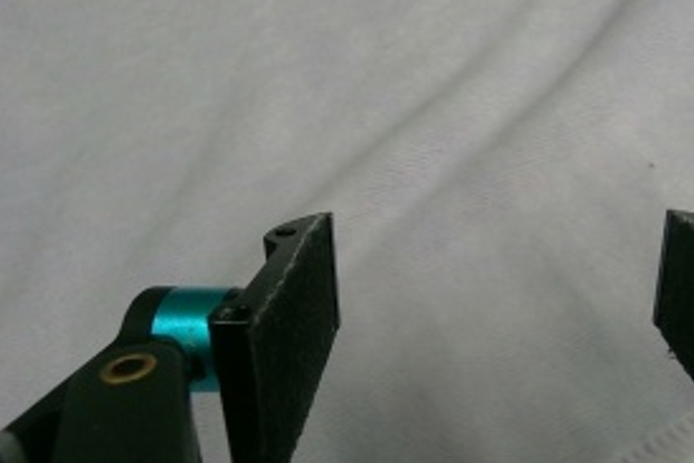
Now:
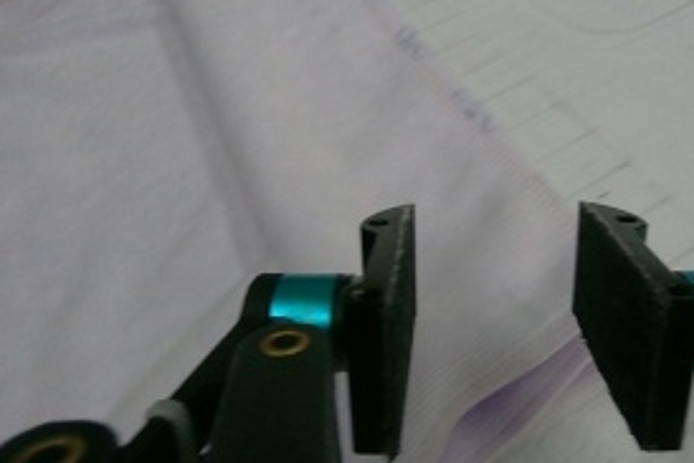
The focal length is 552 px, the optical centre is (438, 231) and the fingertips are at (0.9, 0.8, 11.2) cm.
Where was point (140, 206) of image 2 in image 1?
[110, 175]
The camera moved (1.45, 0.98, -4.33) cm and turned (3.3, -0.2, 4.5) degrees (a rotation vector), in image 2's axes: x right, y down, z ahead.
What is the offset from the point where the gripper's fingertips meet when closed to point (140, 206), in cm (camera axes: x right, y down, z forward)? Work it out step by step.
In image 1: (110, 175)
Lens distortion: small
Without the rotation = (110, 175) rotated by (-3.3, 0.2, -4.5) degrees = (111, 233)
Parallax in x = 111 - 140 = -29 px
Pixels from centre = 111 - 438 = -327 px
Depth = (focal length · move right - pixels from centre · move ahead) / parallax = (552 · 1.45 - (-327) · (-4.33)) / (-29) = (800.4 - 1415.91) / (-29) = -615.51 / (-29) = 21.2 cm
Right of the camera = (x - centre x) · depth / focal length = (140 - 438) · 21.2 / 552 = -11.4 cm
Down from the camera = (y - centre y) · depth / focal length = (206 - 231) · 21.2 / 552 = -1.0 cm
From the fingertips = (right, down, depth) - fingertips = (-11.4, -1.0, 21.2) - (0.9, 0.8, 11.2) = (-12.3, -1.8, 10.0) cm
If I closed now, would that point be between the fingertips? no
